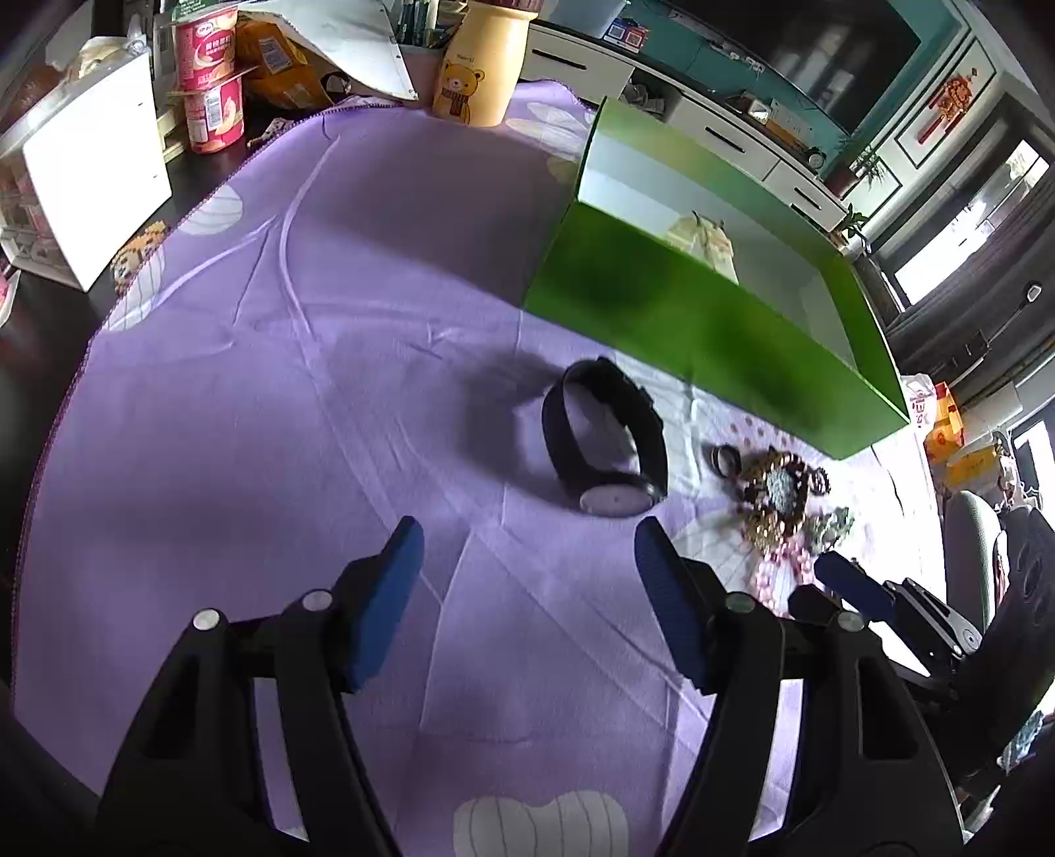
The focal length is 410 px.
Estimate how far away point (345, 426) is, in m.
0.150
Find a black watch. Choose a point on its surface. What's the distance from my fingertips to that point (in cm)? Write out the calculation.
Where the fingertips would meet: pixel (526, 523), depth ≈ 13.1 cm
Black watch: pixel (602, 492), depth ≈ 15.2 cm
Forward = object depth - fingertip depth = 15.2 - 13.1 = 2.1 cm
Right of the fingertips ≈ 2.9 cm
Down from the fingertips ≈ -0.6 cm
Straight-line distance = sqrt(forward^2 + right^2 + down^2) = sqrt(2.1^2 + 2.9^2 + (-0.6)^2) = 3.6 cm
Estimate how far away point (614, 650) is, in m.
0.145
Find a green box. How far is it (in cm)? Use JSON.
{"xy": [610, 278], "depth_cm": 17.4}
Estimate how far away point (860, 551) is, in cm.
22.3
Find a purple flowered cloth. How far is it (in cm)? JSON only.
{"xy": [324, 361], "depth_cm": 15.8}
